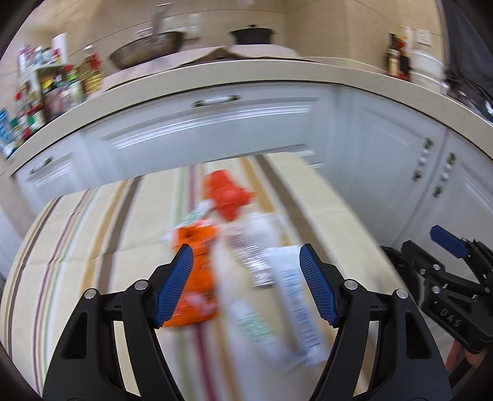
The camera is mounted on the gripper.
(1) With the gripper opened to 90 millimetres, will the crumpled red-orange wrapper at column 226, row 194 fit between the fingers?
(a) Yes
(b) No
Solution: (a) Yes
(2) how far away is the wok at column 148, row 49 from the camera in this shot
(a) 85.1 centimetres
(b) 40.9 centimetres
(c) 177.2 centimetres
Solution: (b) 40.9 centimetres
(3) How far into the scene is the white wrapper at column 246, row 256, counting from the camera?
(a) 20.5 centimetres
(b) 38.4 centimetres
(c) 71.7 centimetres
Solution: (a) 20.5 centimetres
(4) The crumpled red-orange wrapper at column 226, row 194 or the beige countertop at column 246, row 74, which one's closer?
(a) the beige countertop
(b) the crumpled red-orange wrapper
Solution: (b) the crumpled red-orange wrapper
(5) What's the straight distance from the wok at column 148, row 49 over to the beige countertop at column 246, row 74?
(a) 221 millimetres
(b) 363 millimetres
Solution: (b) 363 millimetres
